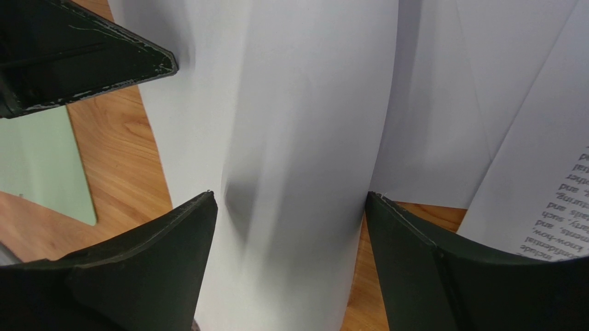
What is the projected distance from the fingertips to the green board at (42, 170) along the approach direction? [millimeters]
148
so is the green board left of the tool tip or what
Yes.
